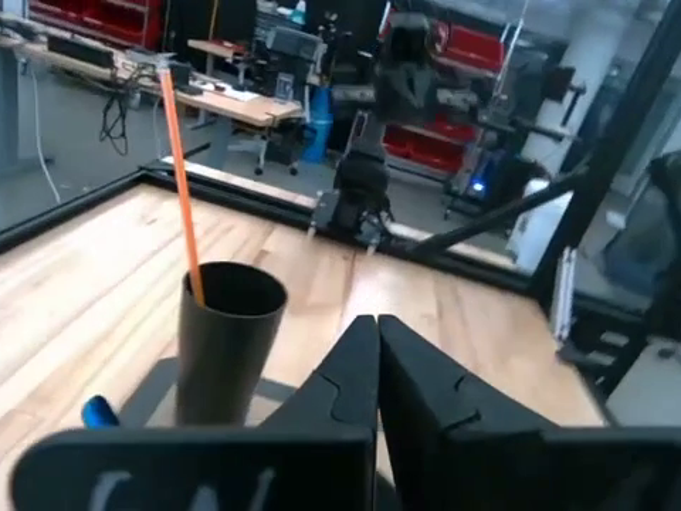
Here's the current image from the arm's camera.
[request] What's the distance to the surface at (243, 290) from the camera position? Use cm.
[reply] 37 cm
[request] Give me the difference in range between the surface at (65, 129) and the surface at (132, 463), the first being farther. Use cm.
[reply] 329 cm
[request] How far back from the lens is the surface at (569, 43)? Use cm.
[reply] 394 cm
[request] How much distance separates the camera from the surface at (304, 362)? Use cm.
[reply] 48 cm
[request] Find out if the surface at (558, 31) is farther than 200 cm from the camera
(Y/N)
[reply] Y
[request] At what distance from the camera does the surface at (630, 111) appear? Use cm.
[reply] 67 cm
